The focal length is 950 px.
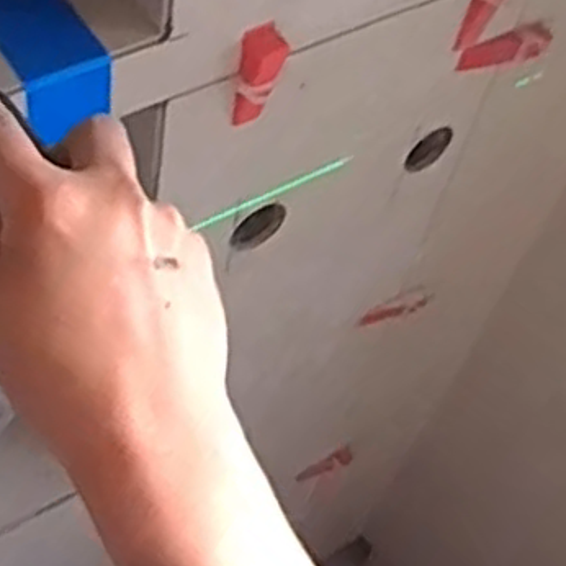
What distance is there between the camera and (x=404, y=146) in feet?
2.234

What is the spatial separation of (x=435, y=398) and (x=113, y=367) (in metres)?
1.004

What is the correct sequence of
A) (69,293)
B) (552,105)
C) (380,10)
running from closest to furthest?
(69,293)
(380,10)
(552,105)

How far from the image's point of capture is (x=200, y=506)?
1.037ft

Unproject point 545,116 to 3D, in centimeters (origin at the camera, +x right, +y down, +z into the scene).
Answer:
(20.4, -13.2, 76.4)

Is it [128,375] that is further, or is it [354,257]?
[354,257]

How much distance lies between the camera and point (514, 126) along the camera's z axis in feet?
2.475

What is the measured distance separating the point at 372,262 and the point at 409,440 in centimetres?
57.2

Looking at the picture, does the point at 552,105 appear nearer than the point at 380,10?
No

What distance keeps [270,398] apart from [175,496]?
0.578 meters

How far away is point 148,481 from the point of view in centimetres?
30.8

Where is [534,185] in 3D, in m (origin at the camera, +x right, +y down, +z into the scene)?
(0.222, -0.089, 0.878)

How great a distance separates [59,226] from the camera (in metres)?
0.304

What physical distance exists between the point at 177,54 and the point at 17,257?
183mm

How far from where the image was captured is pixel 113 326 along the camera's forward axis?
309 mm

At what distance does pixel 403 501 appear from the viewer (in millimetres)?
1682

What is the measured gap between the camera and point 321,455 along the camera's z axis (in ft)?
3.785

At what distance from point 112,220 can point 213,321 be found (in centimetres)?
5.7

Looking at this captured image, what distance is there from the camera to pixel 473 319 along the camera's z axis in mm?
1101

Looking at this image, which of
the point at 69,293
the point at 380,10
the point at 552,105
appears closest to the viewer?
the point at 69,293

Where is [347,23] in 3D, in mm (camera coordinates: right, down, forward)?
(36, -144, 522)

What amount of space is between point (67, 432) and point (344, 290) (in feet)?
1.709
